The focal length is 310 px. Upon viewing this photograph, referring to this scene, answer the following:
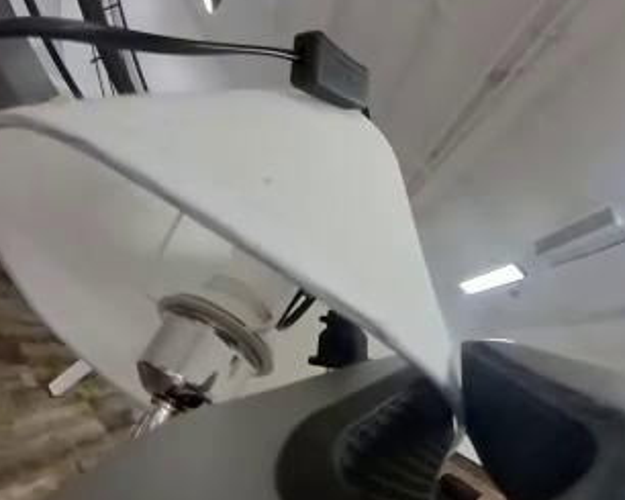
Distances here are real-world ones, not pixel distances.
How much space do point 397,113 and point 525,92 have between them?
2003mm

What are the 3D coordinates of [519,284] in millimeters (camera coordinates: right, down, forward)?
(2012, 431, 2629)

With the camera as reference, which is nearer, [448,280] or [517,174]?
[517,174]

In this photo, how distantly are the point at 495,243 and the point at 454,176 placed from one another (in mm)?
997

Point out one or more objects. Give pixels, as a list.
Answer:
- shade (244,205)

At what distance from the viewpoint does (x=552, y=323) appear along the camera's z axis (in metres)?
2.695

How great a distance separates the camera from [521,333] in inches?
129.08

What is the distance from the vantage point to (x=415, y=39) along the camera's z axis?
2719 millimetres

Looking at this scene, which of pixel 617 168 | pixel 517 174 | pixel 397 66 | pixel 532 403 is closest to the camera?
pixel 532 403

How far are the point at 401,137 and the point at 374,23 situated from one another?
1.543 meters

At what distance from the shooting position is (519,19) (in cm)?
157.5

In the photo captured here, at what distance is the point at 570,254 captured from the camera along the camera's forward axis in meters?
1.784

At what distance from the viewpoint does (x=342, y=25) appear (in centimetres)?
361.3

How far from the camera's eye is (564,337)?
2685 mm

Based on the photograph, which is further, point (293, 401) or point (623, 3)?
point (623, 3)

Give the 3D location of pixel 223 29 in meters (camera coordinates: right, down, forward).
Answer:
(-1.832, -3.678, 4.826)

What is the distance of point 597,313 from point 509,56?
102.47 inches

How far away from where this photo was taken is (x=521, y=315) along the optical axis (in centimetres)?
295.7
